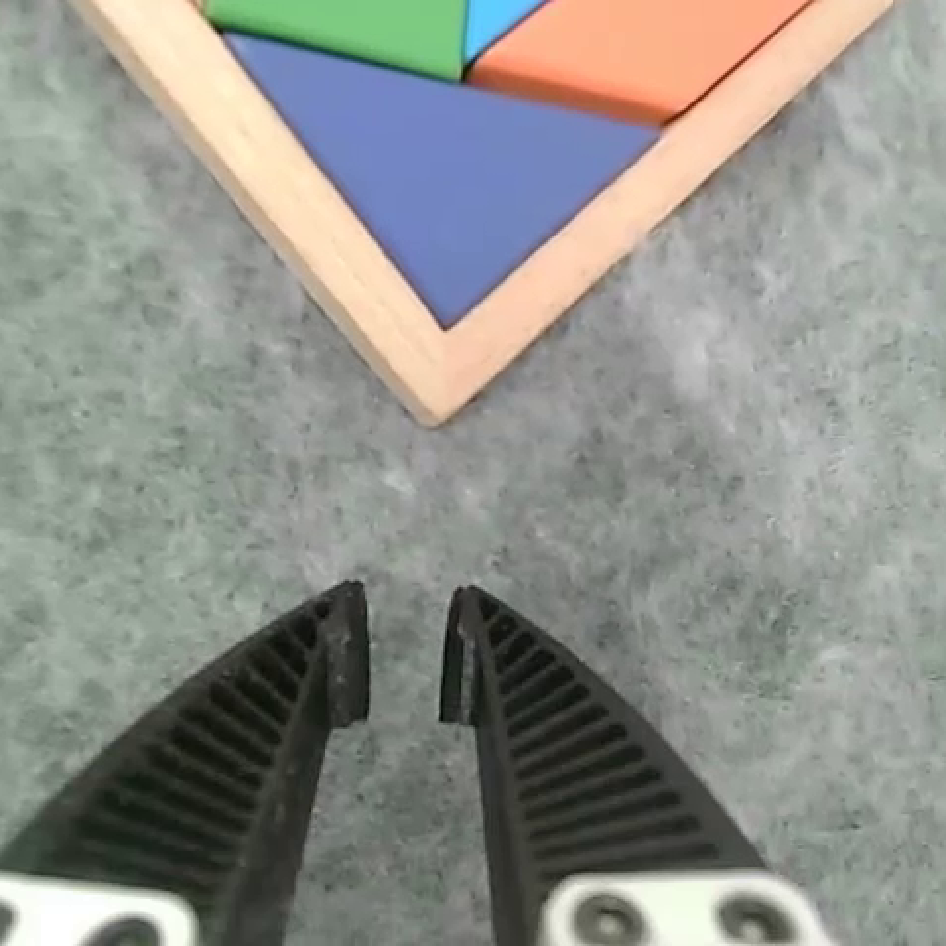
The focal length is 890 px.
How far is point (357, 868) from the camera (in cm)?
13.7
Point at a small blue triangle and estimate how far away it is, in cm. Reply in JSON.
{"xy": [462, 176], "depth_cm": 12.9}
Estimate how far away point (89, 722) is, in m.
0.12
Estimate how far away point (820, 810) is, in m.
0.17
